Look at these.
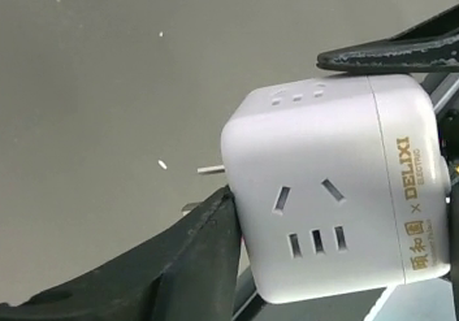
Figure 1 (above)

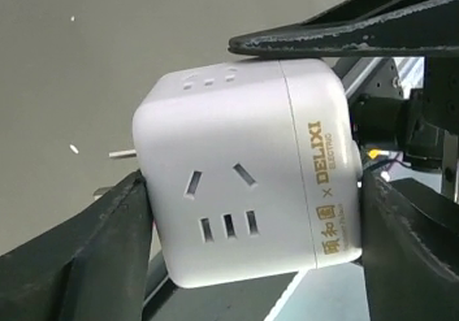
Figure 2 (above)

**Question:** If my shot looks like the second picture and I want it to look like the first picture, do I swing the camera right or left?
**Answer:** Left.

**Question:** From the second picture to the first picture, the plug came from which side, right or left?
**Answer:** Left.

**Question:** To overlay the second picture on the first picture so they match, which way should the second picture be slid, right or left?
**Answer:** Right.

